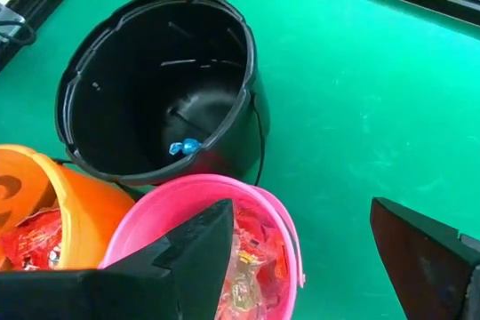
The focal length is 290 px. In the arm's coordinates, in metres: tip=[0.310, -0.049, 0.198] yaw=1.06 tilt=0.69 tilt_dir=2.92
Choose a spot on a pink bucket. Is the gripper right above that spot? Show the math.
Pink bucket: pixel (187, 195)
Spot straight below the gripper: (334, 236)
Error right in the image ≈ -0.113 m
Error up in the image ≈ 0.028 m
Image right, in the arm's axes = (cos(yaw), sin(yaw)) = (cos(1.06), sin(1.06)) = (0.489, 0.872)
Image up, in the arm's axes = (-sin(yaw), cos(yaw)) = (-0.872, 0.489)
Move = error right × image right + error up × image up = -0.113 × (0.489, 0.872) + 0.028 × (-0.872, 0.489) = (-0.080, -0.085) m
Goal = tip + move = (0.310, -0.049) + (-0.080, -0.085) = (0.230, -0.134) m
Distance to move = √((-0.080)² + (-0.085)²) = 0.117 m
Lined up (within 0.02 m)? 0.117 ≥ 0.02, so no
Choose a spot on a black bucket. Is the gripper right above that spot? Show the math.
Black bucket: pixel (161, 87)
Spot straight below the gripper: (334, 236)
Error right in the image ≈ -0.190 m
Error up in the image ≈ 0.167 m
Image right, in the arm's axes = (cos(yaw), sin(yaw)) = (cos(1.06), sin(1.06)) = (0.489, 0.872)
Image up, in the arm's axes = (-sin(yaw), cos(yaw)) = (-0.872, 0.489)
Move = error right × image right + error up × image up = -0.190 × (0.489, 0.872) + 0.167 × (-0.872, 0.489) = (-0.239, -0.084) m
Goal = tip + move = (0.310, -0.049) + (-0.239, -0.084) = (0.071, -0.133) m
Distance to move = √((-0.239)² + (-0.084)²) = 0.253 m
Lined up (within 0.02 m)? 0.253 ≥ 0.02, so no
